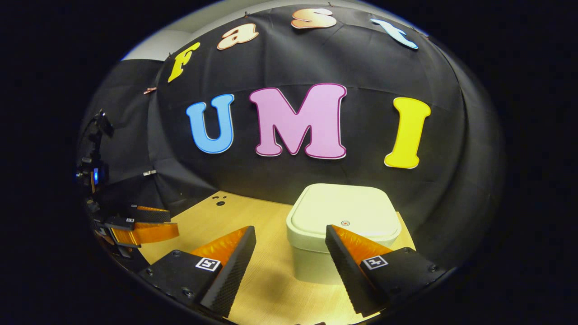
Checking: how far is the spot at pixel 362,78 from the spot at pixel 188,146? I need it in m.
Approximately 0.906 metres.
Which lies at a shorter distance from the camera: the spot at pixel 235,211 or the spot at pixel 362,78?
The spot at pixel 362,78.
which is deeper the spot at pixel 290,172 or the spot at pixel 382,103
The spot at pixel 290,172.
Tell me which of the spot at pixel 220,136 and the spot at pixel 353,256 sits nearer to the lens.
The spot at pixel 353,256.
How far is the spot at pixel 290,172 to the spot at pixel 235,211? I need it in m.
Approximately 0.381 metres.
what's the real distance the spot at pixel 353,256 to the spot at pixel 220,136
I need it in m.
Approximately 0.664 metres.
Give the depth of the spot at pixel 188,146 relative to the camera. I need it in m.
Approximately 0.688 metres.
